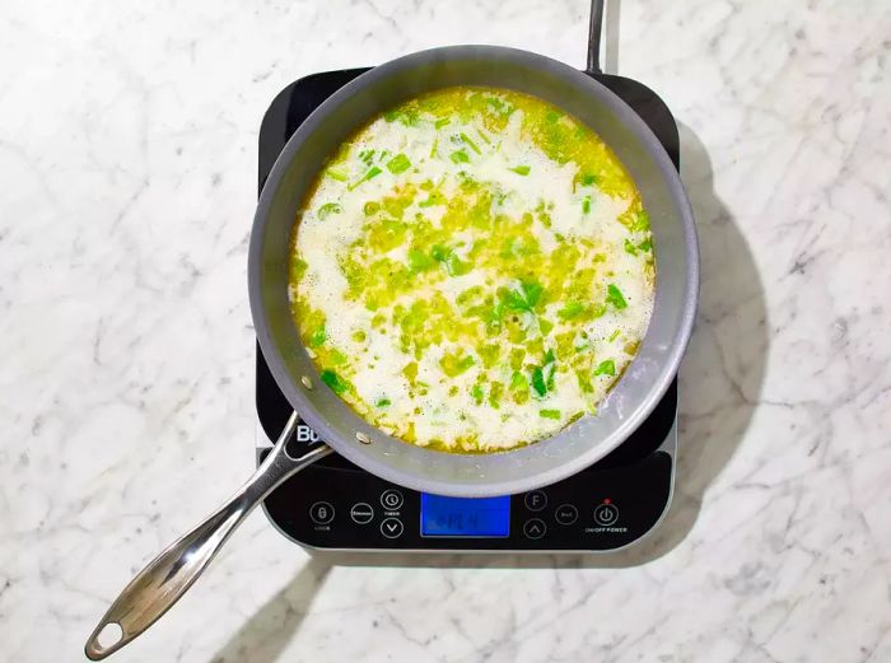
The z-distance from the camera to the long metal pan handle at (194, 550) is 35 in.
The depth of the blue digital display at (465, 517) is 38 in.
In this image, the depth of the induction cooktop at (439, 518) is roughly 38 in.
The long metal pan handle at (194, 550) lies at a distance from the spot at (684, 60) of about 19 in.
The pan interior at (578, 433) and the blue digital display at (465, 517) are 4 in apart.
